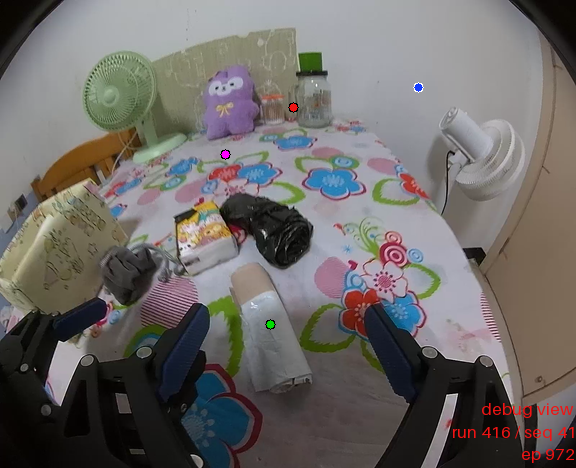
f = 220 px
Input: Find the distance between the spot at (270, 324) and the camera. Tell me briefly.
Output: The estimated depth of the spot at (270, 324) from the camera is 132mm.
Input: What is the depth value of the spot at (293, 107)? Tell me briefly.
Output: The distance from the camera to the spot at (293, 107) is 531mm.
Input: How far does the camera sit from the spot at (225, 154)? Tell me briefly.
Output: The spot at (225, 154) appears at a camera distance of 386mm.
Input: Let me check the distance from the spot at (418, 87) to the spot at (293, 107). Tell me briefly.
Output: The spot at (418, 87) and the spot at (293, 107) are 398mm apart.
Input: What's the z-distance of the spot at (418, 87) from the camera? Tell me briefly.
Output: The camera sees the spot at (418, 87) at a depth of 448mm.
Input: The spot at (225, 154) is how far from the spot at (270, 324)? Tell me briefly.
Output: The 3D distance between the spot at (270, 324) and the spot at (225, 154) comes to 354mm.
